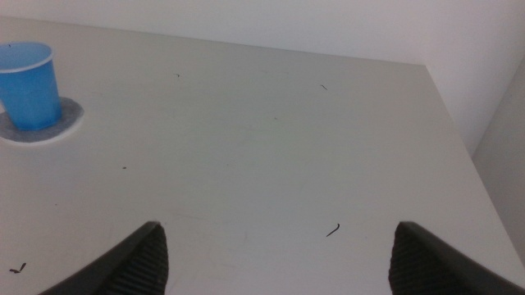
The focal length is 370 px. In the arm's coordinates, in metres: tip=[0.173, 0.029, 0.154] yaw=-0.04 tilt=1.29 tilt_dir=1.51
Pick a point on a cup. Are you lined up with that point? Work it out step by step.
Cup: at (29, 86)
Where the gripper would land if lowered straight down: below the picture
Offset right in the picture ≈ -0.233 m
Offset up in the picture ≈ 0.256 m
Picture right, in the arm's axes = (cos(yaw), sin(yaw)) = (cos(-0.04), sin(-0.04)) = (0.999, -0.040)
Picture up, in the arm's axes = (-sin(yaw), cos(yaw)) = (0.040, 0.999)
Move = offset right × picture right + offset up × picture up = -0.233 × (0.999, -0.040) + 0.256 × (0.040, 0.999) = (-0.223, 0.265) m
Target = tip + move = (0.173, 0.029) + (-0.223, 0.265) = (-0.050, 0.294) m
Distance to move = √((-0.223)² + 0.265²) = 0.346 m
Lined up (within 0.02 m)? 0.346 ≥ 0.02, so no
